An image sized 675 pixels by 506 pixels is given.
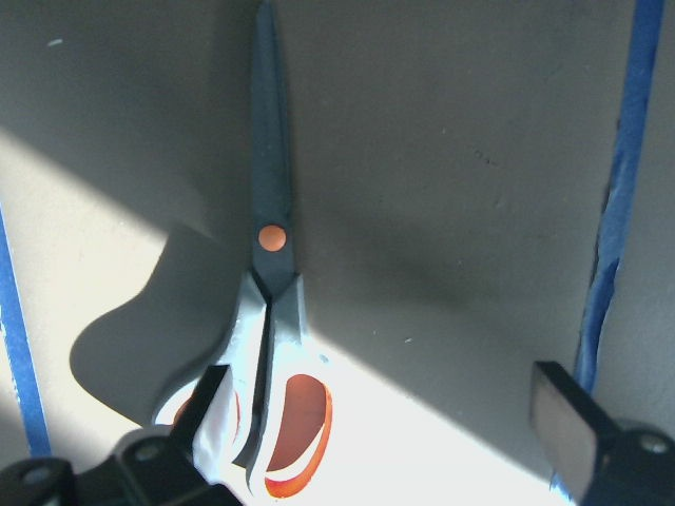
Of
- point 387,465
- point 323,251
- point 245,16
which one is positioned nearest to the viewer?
point 245,16

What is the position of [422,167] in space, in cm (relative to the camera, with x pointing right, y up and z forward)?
(3.2, 3.5, 20.6)

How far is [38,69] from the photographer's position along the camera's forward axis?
0.20m

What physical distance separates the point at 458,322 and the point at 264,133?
0.391 ft

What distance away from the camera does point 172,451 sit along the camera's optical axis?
97 millimetres

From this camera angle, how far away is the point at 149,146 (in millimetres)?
203

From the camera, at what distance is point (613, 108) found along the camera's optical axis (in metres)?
0.20

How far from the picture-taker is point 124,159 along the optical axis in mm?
205

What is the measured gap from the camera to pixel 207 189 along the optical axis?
208 millimetres

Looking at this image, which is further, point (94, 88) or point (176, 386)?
point (176, 386)

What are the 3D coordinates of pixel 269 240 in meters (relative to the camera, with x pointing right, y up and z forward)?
(-0.032, 0.005, 0.208)

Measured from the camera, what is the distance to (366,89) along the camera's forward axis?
0.20m

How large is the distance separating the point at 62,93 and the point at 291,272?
117mm

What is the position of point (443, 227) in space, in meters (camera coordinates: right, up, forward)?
(0.042, 0.011, 0.213)

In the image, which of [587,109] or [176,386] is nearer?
[587,109]

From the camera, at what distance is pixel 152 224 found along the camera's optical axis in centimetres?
21.3

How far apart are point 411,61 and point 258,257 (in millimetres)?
101

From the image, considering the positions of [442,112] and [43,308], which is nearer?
[442,112]

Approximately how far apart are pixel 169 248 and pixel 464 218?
129mm

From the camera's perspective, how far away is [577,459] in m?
0.11

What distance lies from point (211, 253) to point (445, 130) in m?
0.11

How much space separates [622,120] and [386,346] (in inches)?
5.44

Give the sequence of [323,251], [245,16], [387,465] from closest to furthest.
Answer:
1. [245,16]
2. [323,251]
3. [387,465]
